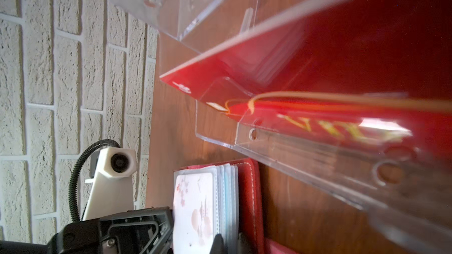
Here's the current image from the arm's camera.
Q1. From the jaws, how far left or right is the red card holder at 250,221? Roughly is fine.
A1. Right by 1 centimetre.

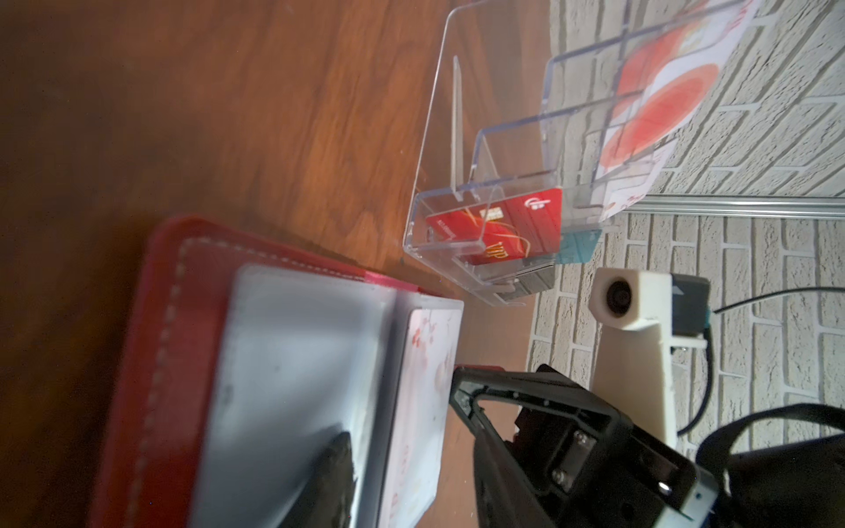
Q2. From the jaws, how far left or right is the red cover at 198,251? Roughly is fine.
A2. Left by 4 centimetres.

